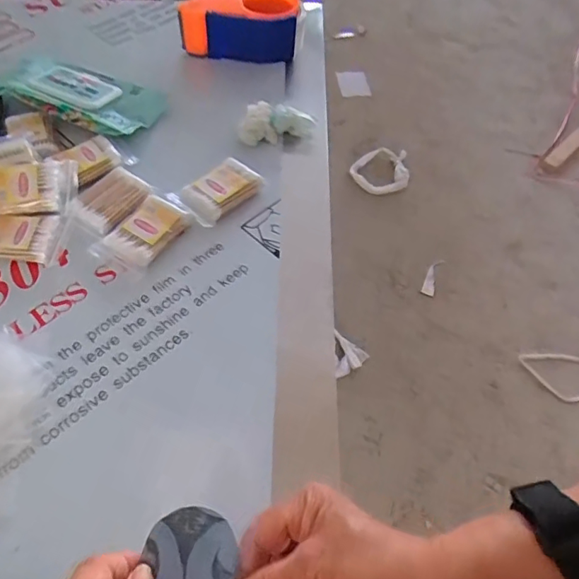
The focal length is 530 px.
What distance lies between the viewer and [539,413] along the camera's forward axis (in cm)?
94.2

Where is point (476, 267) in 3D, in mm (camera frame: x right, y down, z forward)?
(394, -46, 1131)

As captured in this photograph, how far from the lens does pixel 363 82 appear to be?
1474 millimetres

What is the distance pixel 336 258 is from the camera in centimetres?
113.2

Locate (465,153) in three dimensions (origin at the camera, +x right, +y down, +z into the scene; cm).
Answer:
(45.1, -35.0, 138.6)

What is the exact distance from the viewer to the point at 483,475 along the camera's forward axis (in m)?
0.893

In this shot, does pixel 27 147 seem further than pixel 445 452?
No

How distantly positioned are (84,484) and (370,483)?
1.903 ft

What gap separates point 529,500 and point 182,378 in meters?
0.280

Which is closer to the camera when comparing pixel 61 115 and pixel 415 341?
pixel 61 115

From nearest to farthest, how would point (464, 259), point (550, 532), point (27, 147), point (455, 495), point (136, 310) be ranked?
point (550, 532) < point (136, 310) < point (27, 147) < point (455, 495) < point (464, 259)

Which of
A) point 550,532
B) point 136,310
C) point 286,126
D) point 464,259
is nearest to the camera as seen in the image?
point 550,532

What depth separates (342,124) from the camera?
144.4cm

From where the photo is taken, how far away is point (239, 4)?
2.207ft

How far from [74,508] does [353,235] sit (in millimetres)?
921

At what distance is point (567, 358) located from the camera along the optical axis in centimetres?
99.1

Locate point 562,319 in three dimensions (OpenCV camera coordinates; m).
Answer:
(0.541, 0.060, 1.069)

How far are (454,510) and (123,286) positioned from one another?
0.661 metres

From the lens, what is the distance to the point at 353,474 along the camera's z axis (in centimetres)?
86.9

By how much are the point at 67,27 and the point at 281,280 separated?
1.710 feet

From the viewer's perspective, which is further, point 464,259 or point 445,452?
point 464,259

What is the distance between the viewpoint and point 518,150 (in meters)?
1.372

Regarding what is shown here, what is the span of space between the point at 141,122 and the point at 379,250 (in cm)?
71.9
